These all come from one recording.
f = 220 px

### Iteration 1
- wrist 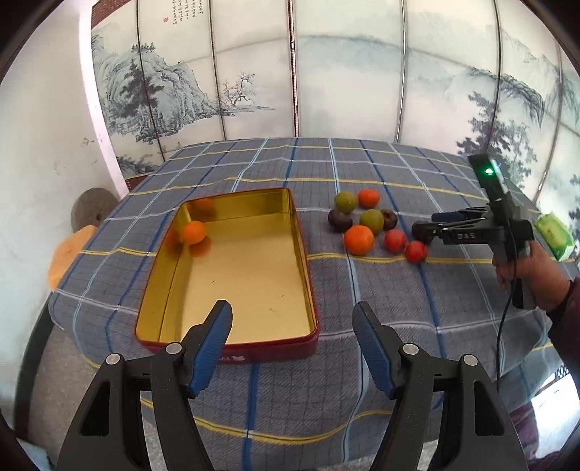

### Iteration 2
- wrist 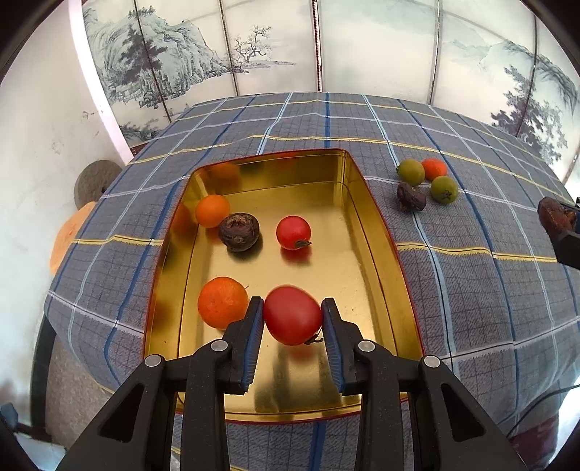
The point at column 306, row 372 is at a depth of 144mm.
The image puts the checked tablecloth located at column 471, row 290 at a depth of 157mm.
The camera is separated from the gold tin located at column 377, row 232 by 175mm.
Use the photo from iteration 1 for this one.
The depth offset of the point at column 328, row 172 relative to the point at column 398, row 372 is 413mm.
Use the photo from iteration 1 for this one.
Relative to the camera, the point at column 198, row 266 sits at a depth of 287mm.
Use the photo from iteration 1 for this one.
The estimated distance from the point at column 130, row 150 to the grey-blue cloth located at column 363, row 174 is 1645mm.
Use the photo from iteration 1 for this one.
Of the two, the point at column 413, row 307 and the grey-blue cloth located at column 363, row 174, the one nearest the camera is the point at column 413, row 307.
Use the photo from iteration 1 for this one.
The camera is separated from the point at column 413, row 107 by 772mm.
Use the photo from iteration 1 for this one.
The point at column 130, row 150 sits 1226mm from the camera.
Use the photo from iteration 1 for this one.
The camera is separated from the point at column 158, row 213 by 394mm.
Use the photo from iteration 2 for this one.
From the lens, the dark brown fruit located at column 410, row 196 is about 206mm away.
